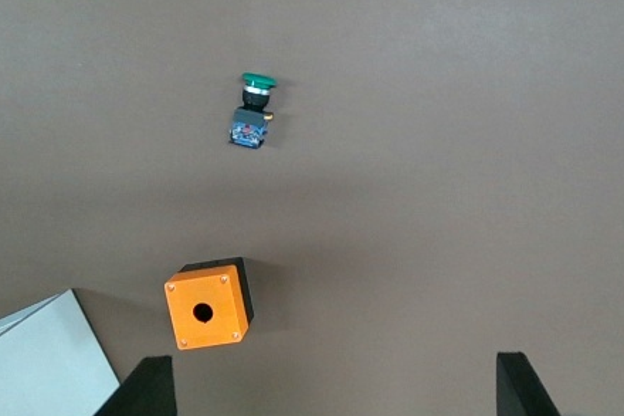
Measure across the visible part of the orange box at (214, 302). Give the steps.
Actual span ≈ 8.9 cm
Endpoints: (169, 310), (250, 297)
Span in pixels = √((250 − 169)² + (310 − 297)²) = 82 px
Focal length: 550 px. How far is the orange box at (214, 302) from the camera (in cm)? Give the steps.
Distance from the camera = focal length × actual span ÷ span in pixels = 550 × 8.9 ÷ 82 = 59.7 cm
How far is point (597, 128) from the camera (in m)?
0.619
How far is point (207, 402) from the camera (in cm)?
67.5
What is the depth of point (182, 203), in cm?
64.1
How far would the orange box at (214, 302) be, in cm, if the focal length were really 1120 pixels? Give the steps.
Distance from the camera = focal length × actual span ÷ span in pixels = 1120 × 8.9 ÷ 82 = 121.6 cm
